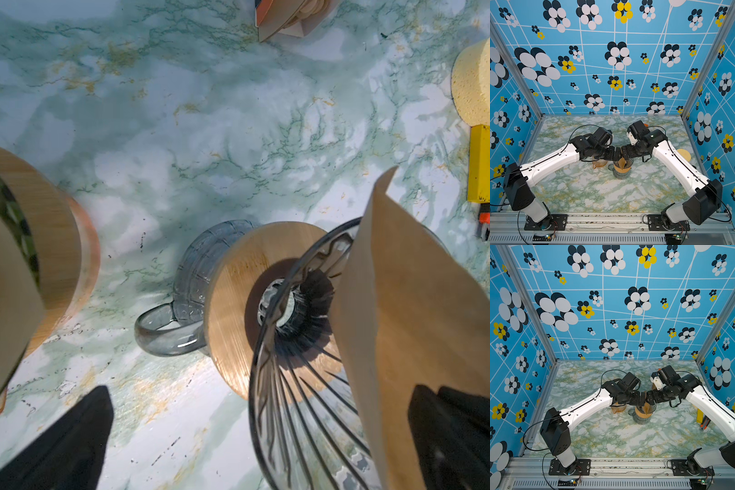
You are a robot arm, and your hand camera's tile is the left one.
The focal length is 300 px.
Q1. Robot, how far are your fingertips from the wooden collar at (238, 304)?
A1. Roughly 0.070 m.

